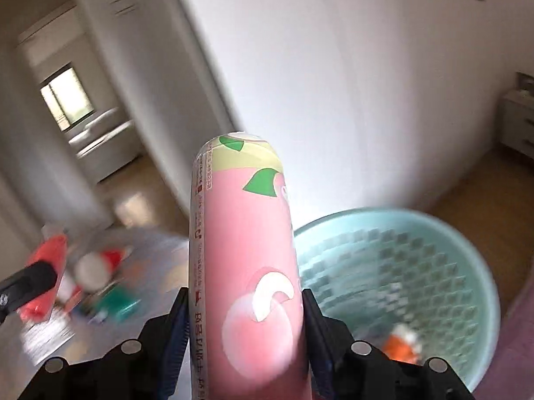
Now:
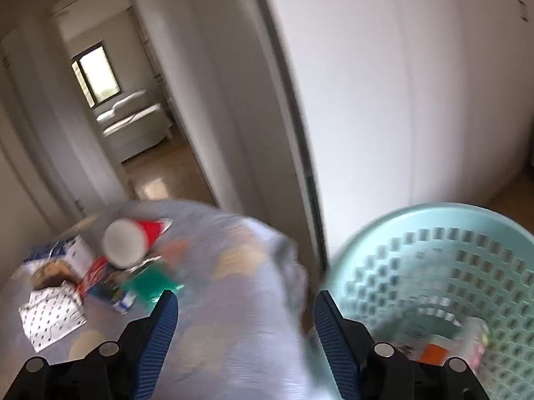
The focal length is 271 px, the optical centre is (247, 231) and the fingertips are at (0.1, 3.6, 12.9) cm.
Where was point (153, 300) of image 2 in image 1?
[119, 313]
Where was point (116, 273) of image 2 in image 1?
[90, 295]
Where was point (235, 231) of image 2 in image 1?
[176, 254]
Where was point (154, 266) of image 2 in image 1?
[118, 287]
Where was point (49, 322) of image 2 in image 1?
[44, 339]
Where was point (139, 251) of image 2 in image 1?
[107, 276]
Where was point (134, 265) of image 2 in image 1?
[104, 287]
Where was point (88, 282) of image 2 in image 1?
[73, 303]
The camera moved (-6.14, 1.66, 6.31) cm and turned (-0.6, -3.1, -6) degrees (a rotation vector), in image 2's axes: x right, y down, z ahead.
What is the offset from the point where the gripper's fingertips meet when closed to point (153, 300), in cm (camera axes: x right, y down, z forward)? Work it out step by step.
Match in image 1: (119, 313)
Lens distortion: too large to triangulate
Estimated depth ≈ 23.6 cm
Right of the camera ≈ -8.8 cm
Down from the camera ≈ 6.5 cm
From the fingertips = (right, down, depth) − fingertips = (-8.8, 6.5, 23.6) − (0.1, 3.6, 12.9) = (-8.9, 2.9, 10.7) cm
Between the fingers? no
